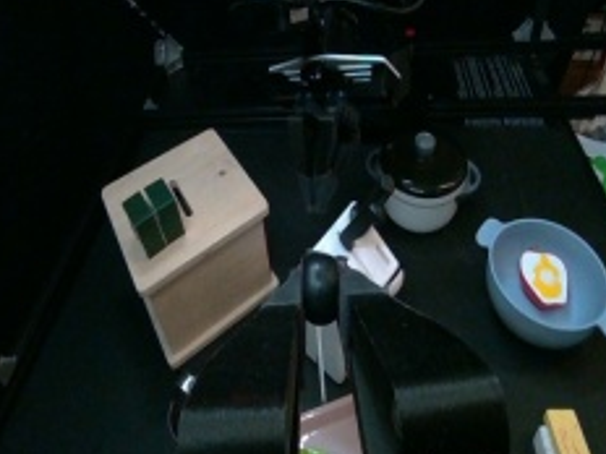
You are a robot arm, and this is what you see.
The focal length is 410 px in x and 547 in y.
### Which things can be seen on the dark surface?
A wooden box with green blocks on top, a lidded pot, a blue bowl holding a toy egg, a white object with a black part, a pink object and a yellowish block.

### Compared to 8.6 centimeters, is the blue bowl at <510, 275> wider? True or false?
True.

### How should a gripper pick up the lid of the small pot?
By the knob on top

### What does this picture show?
A dark gripper is held over a black surface with a wooden box, toy-like cookware and a few other small items on it.

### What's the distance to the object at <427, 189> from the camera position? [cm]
50.0

